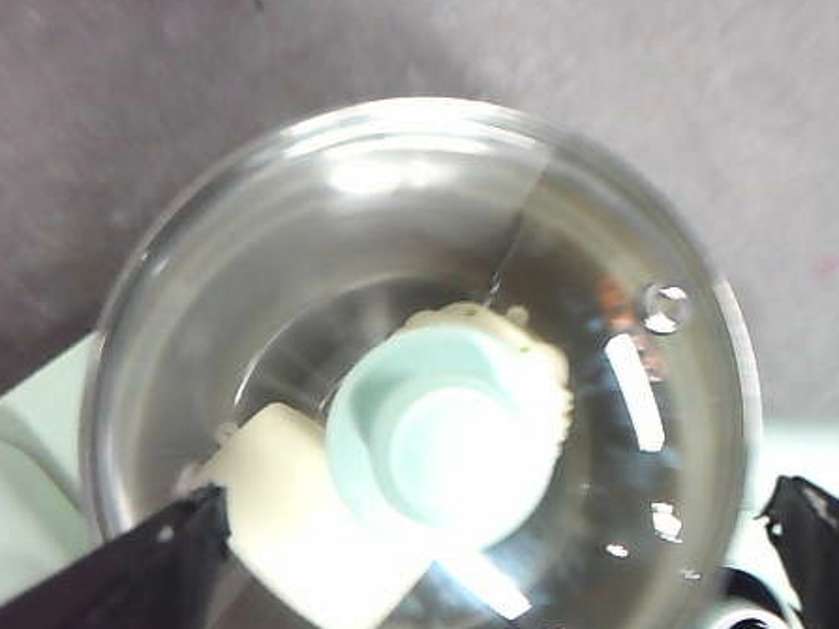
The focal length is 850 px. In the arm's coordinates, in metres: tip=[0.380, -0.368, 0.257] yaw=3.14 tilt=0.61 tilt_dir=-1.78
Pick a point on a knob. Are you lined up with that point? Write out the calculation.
Knob: at (453, 434)
Spot straight below the gripper: (479, 507)
Offset right in the picture: about -0.005 m
Offset up in the picture: about 0.013 m
Picture right, in the arm's axes = (cos(yaw), sin(yaw)) = (cos(3.14), sin(3.14)) = (-1.000, 0.002)
Picture up, in the arm's axes = (-sin(yaw), cos(yaw)) = (-0.002, -1.000)
Move = offset right * picture right + offset up * picture up = -0.005 * (-1.000, 0.002) + 0.013 * (-0.002, -1.000) = (0.005, -0.013) m
New position = tip + move = (0.380, -0.368) + (0.005, -0.013) = (0.385, -0.381) m
Distance to move = sqrt(0.005^2 + (-0.013)^2) = 0.014 m
Lined up (within 0.02 m)? 0.014 < 0.02, so yes
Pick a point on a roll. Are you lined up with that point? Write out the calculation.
Roll: at (293, 521)
Spot straight below the gripper: (479, 507)
Offset right in the picture: about -0.039 m
Offset up in the picture: about -0.003 m
Picture right, in the arm's axes = (cos(yaw), sin(yaw)) = (cos(3.14), sin(3.14)) = (-1.000, 0.002)
Picture up, in the arm's axes = (-sin(yaw), cos(yaw)) = (-0.002, -1.000)
Move = offset right * picture right + offset up * picture up = -0.039 * (-1.000, 0.002) + (-0.003) * (-0.002, -1.000) = (0.039, 0.003) m
New position = tip + move = (0.380, -0.368) + (0.039, 0.003) = (0.419, -0.365) m
Distance to move = sqrt(0.039^2 + 0.003^2) = 0.039 m
Lined up (within 0.02 m)? 0.039 >= 0.02, so no
